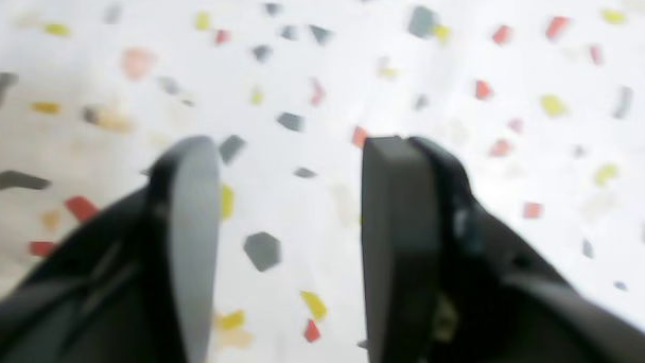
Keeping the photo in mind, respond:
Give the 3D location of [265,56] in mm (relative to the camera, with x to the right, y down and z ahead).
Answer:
(-22, -48, 225)

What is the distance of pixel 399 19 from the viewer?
235 millimetres

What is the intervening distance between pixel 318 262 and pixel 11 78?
13.1 cm

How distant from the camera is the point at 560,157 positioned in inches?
9.26

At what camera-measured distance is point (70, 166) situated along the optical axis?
20.6 centimetres

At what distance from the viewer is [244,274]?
0.21 metres

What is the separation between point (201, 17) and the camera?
224mm

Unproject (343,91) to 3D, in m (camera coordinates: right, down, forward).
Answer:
(0.008, -0.035, 0.227)

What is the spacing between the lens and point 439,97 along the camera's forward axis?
23.2cm

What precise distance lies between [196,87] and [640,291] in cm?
19.1

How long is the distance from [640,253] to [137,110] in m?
0.20

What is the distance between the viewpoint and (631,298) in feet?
0.75

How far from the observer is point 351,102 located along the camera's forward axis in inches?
8.91

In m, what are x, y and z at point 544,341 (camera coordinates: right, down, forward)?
(0.028, 0.020, 0.072)

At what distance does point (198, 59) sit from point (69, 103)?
50 millimetres

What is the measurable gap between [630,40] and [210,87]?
0.576ft

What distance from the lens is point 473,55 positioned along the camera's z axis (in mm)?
237

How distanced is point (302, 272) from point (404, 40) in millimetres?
100
